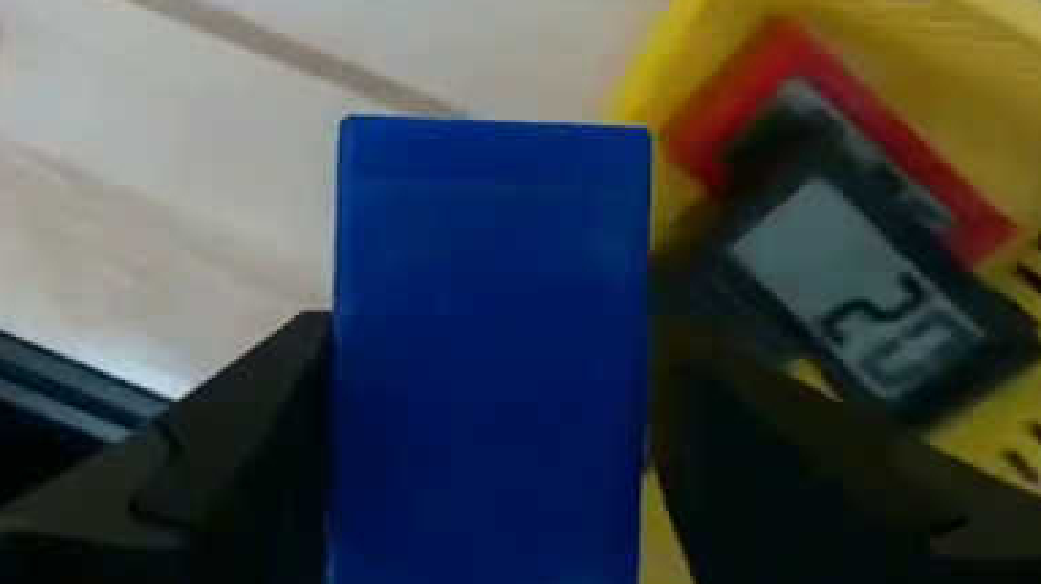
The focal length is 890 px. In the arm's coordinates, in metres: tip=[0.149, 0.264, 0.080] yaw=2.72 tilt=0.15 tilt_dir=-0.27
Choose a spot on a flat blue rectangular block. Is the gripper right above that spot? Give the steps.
Flat blue rectangular block: pixel (487, 384)
Spot straight below the gripper: (495, 350)
Gap right in the image ≈ 0.000 m
Gap up in the image ≈ 0.005 m (as if seen from straight overhead; perspective puts the point's pixel below the landing spot)
Image right, in the arm's axes = (cos(yaw), sin(yaw)) = (cos(2.72), sin(2.72)) = (-0.912, 0.409)
Image up, in the arm's axes = (-sin(yaw), cos(yaw)) = (-0.409, -0.912)
Move = gap right · image right + gap up · image up = 0.000 · (-0.912, 0.409) + 0.005 · (-0.409, -0.912) = (-0.002, -0.005) m
New position = tip + move = (0.149, 0.264) + (-0.002, -0.005) = (0.147, 0.259) m
Distance to move = √((-0.002)² + (-0.005)²) = 0.005 m
Lined up (within 0.02 m)? 0.005 < 0.02, so yes
